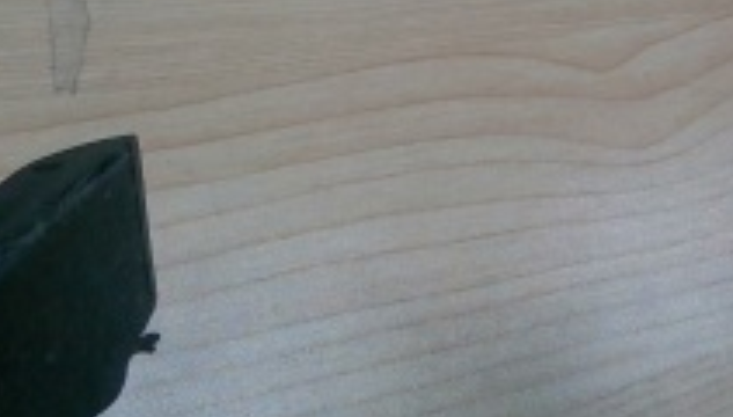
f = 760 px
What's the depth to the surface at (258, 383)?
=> approximately 129 mm
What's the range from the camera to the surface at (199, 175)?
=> approximately 155 mm
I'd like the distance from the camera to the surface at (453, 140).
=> approximately 163 mm
